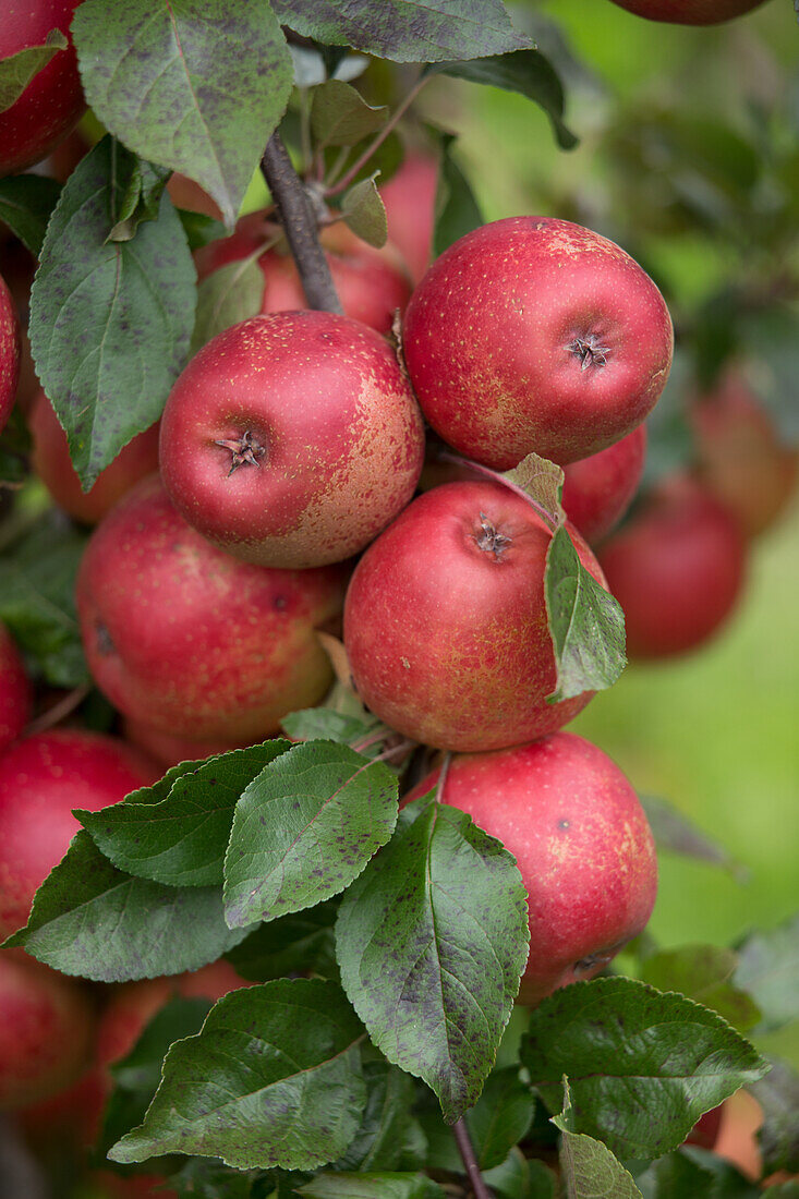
Query: Which is farther away in this picture, the spot at <63, 554> or the spot at <243, 510>?
Result: The spot at <63, 554>.
Query: Give me the direct distance from the spot at <195, 718> to the ripe red apple @ <563, 850>. No need to be exact. Write numbers in words.
Result: Five inches.
Query: Let me know the depth of the ripe red apple @ <563, 850>. No need to be exact. Write numbers in words.
Result: Eighteen inches.
Query: I want to know how far the spot at <195, 718> is from the camera. No need to be exact. Write numbers in words.
Result: Twenty inches.
